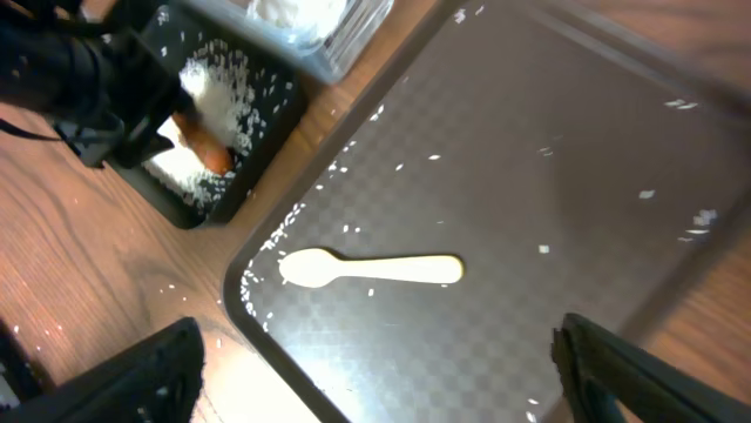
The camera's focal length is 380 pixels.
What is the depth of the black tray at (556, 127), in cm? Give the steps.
Actual size ≈ 30.1 cm
Opposite edges: (352, 109), (635, 341)
Size in pixels = sqrt((635 - 352)^2 + (341 - 109)^2) = 366 px
Depth = focal length * actual size / size in pixels = 380 * 30.1 / 366 = 31.3 cm
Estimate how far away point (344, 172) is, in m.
0.36
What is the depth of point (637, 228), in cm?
29.2
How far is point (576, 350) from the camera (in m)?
0.08
